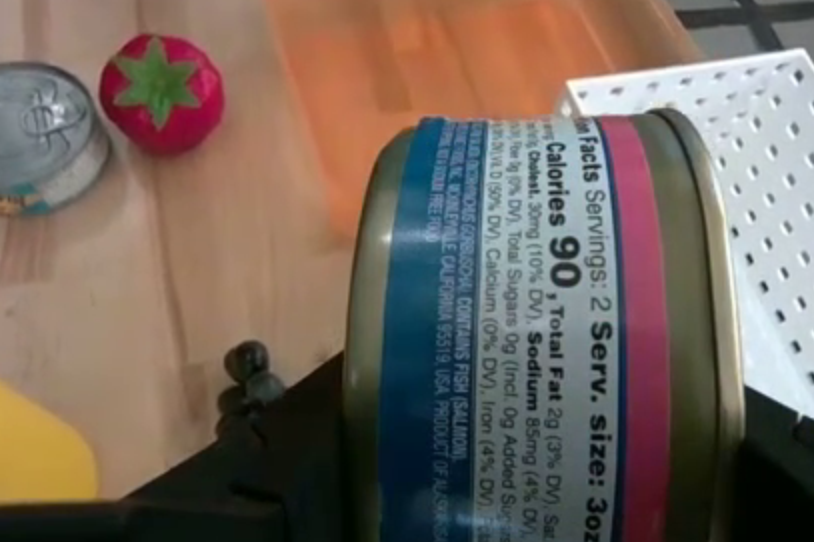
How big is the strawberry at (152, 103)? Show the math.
Real span ≈ 6.0 cm
Opposite edges: (124, 132), (202, 54)
Span in pixels = √((202 − 124)² + (132 − 54)²) = 110 px
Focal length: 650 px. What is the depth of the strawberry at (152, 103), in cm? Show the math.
Depth = focal length × real span ÷ span in pixels = 650 × 6.0 ÷ 110 = 35.5 cm
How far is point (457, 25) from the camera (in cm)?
48.0
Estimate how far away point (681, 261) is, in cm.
7.4
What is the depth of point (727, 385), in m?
0.070
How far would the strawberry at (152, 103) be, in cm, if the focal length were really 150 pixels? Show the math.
Depth = focal length × real span ÷ span in pixels = 150 × 6.0 ÷ 110 = 8.2 cm
